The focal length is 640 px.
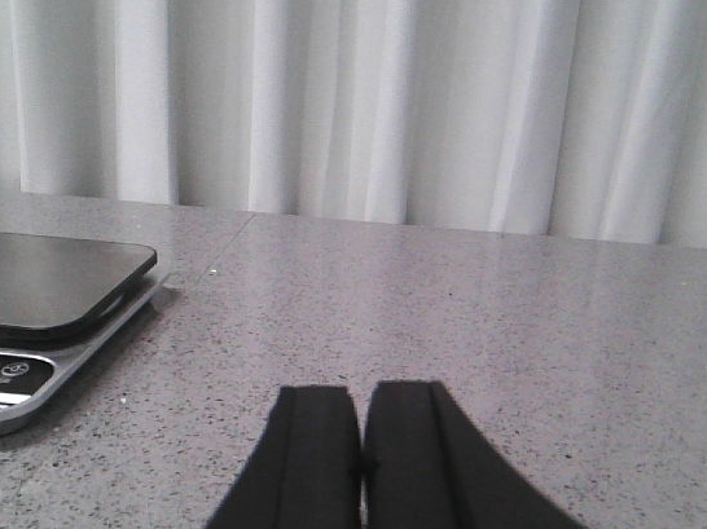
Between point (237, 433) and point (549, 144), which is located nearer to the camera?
point (237, 433)

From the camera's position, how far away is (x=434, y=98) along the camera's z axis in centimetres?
69.7

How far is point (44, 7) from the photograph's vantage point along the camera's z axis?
666 mm

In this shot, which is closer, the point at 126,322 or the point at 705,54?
the point at 126,322

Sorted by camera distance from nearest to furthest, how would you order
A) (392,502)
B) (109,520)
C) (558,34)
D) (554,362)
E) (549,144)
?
1. (392,502)
2. (109,520)
3. (554,362)
4. (558,34)
5. (549,144)

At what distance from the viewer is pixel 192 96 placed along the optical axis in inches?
27.90

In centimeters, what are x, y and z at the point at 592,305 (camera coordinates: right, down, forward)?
(19.2, 3.3, 51.6)

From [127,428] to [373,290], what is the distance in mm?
247

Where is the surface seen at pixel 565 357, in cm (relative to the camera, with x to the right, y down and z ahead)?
(13.9, 6.1, 42.2)

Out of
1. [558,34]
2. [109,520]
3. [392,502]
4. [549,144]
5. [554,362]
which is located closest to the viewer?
[392,502]

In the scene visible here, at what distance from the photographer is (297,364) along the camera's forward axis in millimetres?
386

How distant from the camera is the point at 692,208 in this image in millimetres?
713

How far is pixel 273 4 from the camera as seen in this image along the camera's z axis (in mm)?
651

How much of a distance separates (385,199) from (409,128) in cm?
8.2

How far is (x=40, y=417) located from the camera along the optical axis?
12.32 inches

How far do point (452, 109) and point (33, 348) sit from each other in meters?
0.51

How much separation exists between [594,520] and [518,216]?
47.9 centimetres

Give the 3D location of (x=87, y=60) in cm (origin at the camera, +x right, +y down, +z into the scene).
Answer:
(-29.7, -22.9, 71.3)

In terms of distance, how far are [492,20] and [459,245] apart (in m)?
0.23

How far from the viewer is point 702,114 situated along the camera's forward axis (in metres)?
0.67

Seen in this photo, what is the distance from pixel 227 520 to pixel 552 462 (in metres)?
0.27

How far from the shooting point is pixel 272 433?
0.09 m
